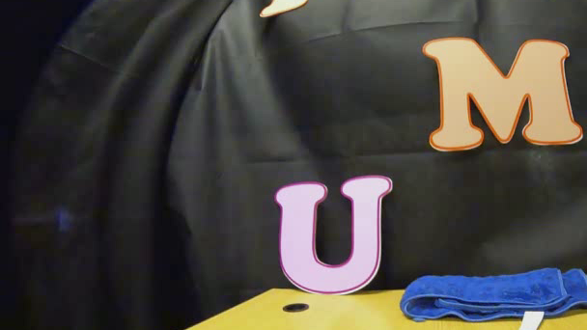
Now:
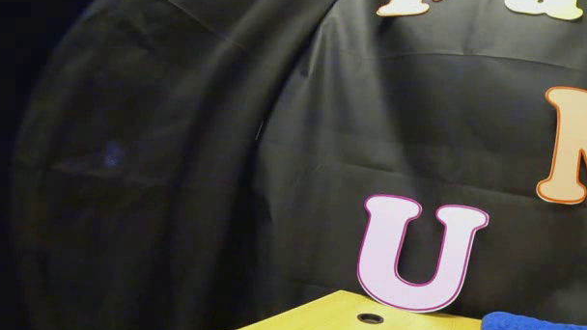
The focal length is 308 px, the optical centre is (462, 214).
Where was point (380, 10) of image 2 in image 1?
[263, 11]
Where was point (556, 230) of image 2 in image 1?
[463, 179]
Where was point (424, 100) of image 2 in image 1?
[309, 85]
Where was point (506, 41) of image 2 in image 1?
[382, 12]
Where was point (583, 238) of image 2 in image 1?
[494, 183]
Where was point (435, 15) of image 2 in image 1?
[314, 4]
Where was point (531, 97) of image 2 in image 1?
[412, 57]
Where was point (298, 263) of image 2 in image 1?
[228, 269]
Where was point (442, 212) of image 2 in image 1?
[347, 187]
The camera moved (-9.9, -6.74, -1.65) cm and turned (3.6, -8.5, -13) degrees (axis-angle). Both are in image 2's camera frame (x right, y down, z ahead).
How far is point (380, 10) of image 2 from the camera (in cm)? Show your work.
Match in image 1: (263, 11)
Lens distortion: too large to triangulate
Estimated depth ~ 81.1 cm
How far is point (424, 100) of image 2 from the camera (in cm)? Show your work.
Match in image 1: (309, 85)
Lens distortion: too large to triangulate
Estimated depth ~ 73.9 cm
